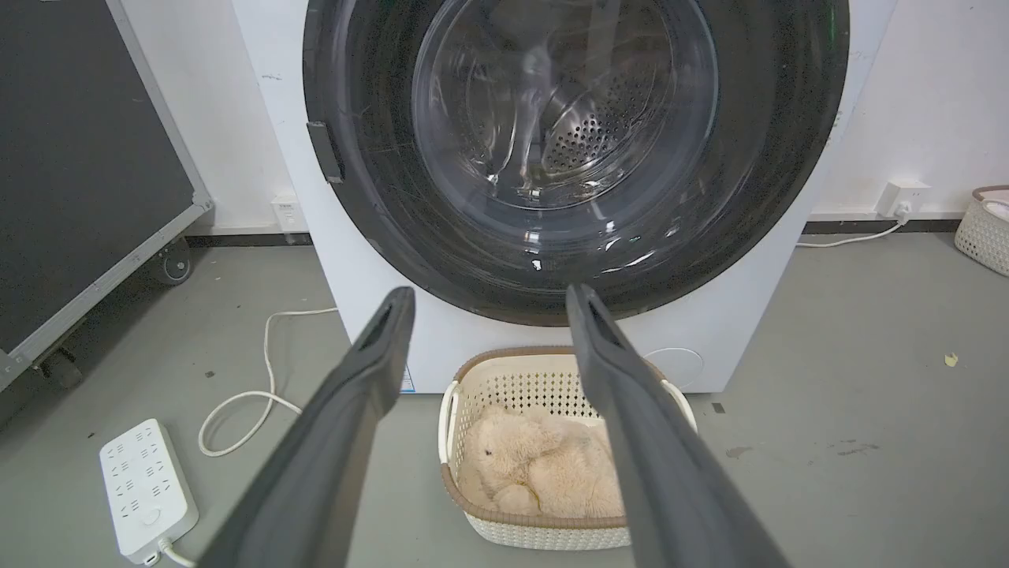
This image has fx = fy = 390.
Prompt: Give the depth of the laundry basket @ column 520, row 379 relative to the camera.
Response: 597 mm

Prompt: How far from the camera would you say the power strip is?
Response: 538 mm

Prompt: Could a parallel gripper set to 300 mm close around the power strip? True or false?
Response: True

